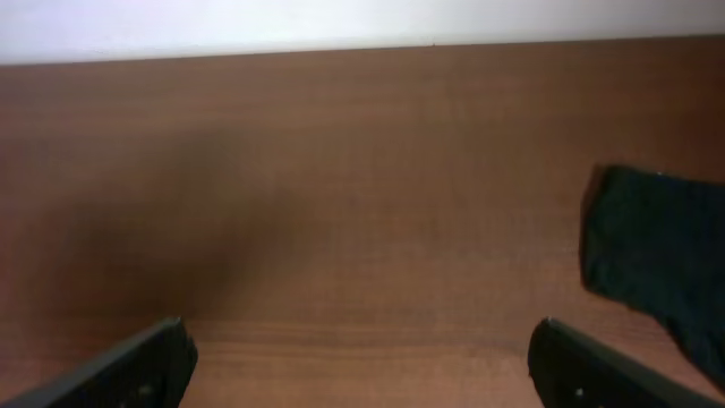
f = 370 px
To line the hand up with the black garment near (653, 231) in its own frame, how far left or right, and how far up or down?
Right by 280 mm, down by 99 mm
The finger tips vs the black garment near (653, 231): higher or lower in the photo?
Lower
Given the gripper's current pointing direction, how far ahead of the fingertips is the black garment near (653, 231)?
Approximately 236 mm
